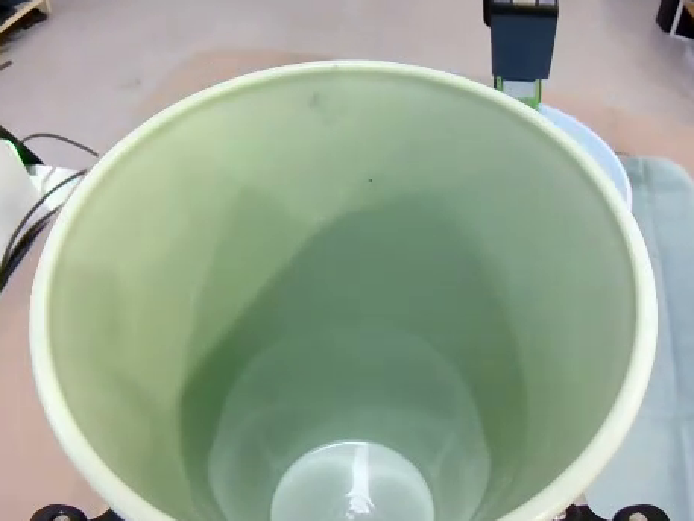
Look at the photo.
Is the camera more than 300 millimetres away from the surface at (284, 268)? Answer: No
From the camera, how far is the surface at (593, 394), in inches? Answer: Maybe 3.3 inches.
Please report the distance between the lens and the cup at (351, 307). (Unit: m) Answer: I'd estimate 0.150 metres.
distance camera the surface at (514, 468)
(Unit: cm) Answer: Around 11.7 centimetres.
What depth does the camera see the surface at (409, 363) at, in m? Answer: Around 0.158 metres.
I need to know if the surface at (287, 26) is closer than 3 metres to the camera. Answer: Yes
